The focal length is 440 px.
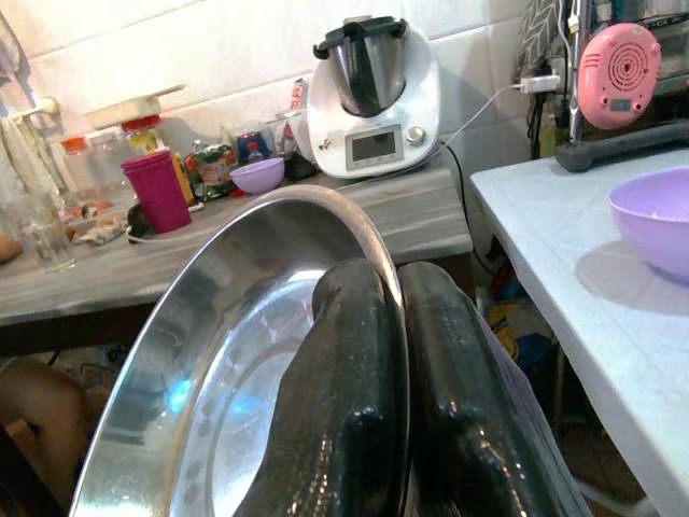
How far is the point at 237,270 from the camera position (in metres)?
0.193

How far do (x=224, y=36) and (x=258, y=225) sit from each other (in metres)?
1.124

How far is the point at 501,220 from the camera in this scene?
539 mm

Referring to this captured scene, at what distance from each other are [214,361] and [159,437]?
0.126 feet

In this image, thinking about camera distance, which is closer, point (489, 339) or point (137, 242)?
point (489, 339)

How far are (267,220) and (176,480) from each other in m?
0.115

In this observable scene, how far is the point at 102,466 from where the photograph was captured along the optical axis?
177mm

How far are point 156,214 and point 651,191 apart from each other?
2.784ft

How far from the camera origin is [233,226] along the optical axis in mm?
179

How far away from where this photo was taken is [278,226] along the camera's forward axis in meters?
0.170

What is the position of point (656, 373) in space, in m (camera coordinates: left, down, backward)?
(-0.180, 0.070, -0.252)

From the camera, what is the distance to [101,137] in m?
1.228

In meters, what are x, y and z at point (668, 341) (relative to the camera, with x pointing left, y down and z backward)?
(-0.202, 0.056, -0.273)

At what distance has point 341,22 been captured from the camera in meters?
1.066

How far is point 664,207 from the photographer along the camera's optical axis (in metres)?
0.365

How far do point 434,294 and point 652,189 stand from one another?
386 mm

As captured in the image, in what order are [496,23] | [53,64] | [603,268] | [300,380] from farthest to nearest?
1. [53,64]
2. [496,23]
3. [603,268]
4. [300,380]

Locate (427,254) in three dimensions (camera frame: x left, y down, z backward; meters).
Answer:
(-0.098, 0.002, -0.515)

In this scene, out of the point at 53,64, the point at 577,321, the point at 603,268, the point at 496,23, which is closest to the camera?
the point at 577,321

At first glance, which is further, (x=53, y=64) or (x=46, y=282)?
(x=53, y=64)

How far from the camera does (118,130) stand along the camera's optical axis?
120.6cm

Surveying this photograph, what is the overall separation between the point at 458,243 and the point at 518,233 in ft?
0.218

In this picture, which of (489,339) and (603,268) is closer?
(489,339)
